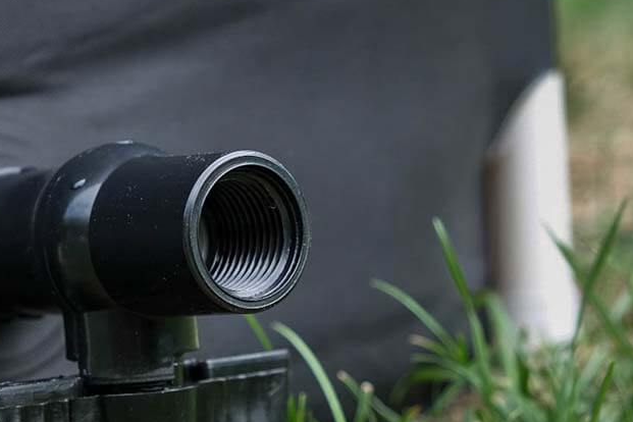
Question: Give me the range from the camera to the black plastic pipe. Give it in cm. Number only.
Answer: 32.4

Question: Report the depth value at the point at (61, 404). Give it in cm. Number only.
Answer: 34.1

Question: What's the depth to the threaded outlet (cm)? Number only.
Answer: 33.3

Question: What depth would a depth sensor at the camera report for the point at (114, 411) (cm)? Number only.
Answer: 34.2

